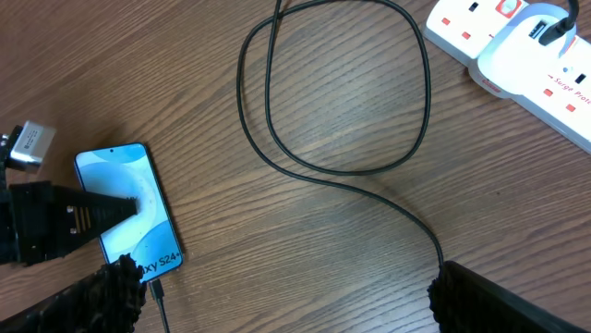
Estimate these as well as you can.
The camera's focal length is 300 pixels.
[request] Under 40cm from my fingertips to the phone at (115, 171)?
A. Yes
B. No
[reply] A
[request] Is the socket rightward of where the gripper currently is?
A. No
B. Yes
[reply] B
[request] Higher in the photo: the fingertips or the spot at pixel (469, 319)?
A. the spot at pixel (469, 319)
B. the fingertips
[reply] B
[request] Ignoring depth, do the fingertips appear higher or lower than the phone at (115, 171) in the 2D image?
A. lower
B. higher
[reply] A
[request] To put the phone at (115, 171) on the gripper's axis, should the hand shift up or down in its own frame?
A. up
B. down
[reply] B
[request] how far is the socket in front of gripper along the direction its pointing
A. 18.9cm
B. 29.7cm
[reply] A
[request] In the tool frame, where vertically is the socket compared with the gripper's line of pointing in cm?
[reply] up by 1.8cm
